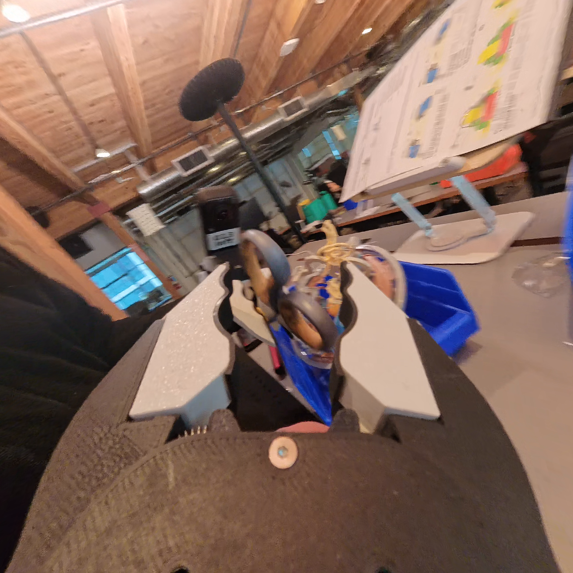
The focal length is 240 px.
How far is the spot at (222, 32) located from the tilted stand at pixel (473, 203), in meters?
3.76 metres

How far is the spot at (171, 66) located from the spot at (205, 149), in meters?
1.55 metres

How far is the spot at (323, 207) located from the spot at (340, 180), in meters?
1.26 metres

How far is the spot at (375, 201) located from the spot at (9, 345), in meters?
2.86 metres

